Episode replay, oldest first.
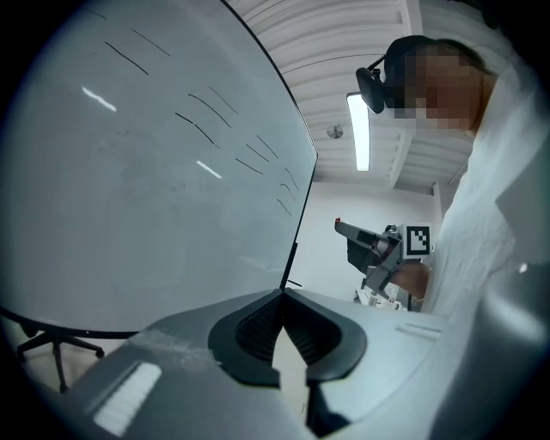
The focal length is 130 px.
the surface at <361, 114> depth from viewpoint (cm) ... 93.0
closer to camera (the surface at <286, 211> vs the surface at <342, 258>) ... surface at <286, 211>
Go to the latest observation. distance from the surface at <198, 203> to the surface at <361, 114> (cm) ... 158.2
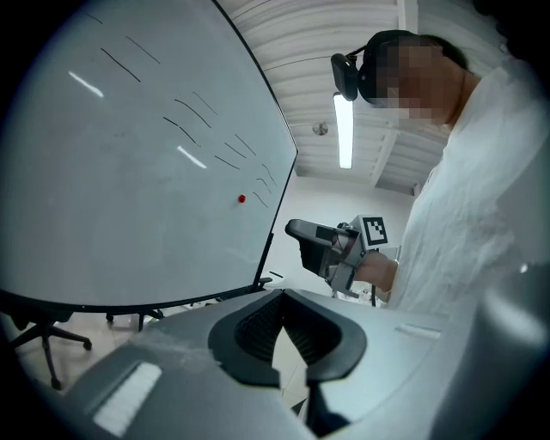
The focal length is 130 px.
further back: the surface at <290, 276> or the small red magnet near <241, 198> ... surface at <290, 276>
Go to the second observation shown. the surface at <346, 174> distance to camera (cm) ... 241.3
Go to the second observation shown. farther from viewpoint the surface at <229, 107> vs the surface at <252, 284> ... surface at <252, 284>
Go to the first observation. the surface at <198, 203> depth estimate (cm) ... 24.6
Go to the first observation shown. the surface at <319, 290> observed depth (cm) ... 195.9
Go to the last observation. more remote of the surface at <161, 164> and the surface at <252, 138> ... surface at <252, 138>
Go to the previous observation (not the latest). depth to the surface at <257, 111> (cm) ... 31.5
